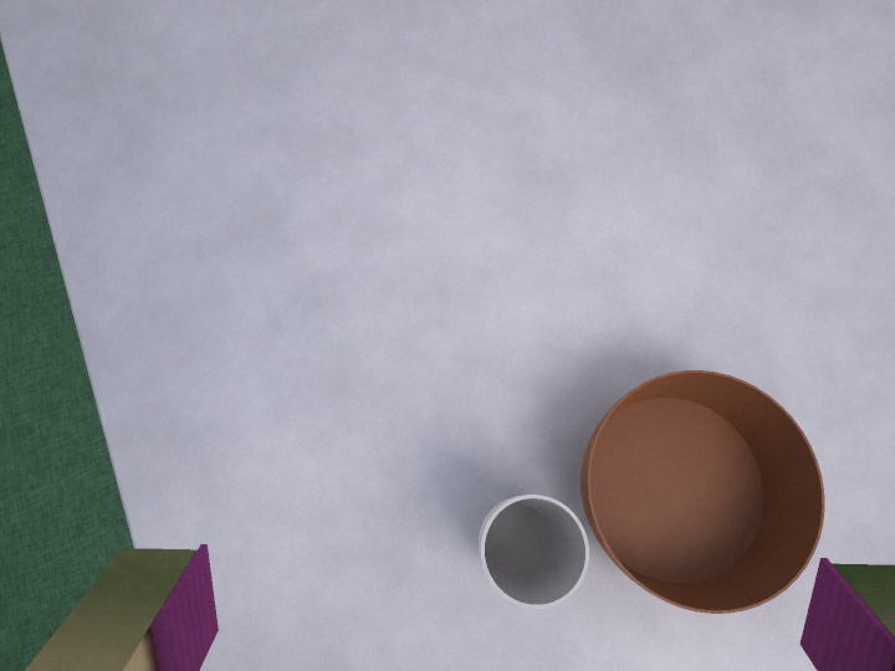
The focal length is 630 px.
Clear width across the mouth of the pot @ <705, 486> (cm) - 11 cm
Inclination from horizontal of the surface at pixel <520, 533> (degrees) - 0 degrees
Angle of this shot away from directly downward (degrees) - 14 degrees
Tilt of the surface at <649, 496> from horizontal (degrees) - 0 degrees
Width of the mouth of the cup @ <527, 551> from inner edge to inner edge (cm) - 4 cm
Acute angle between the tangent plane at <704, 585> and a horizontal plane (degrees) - 77 degrees
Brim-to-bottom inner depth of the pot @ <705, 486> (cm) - 4 cm
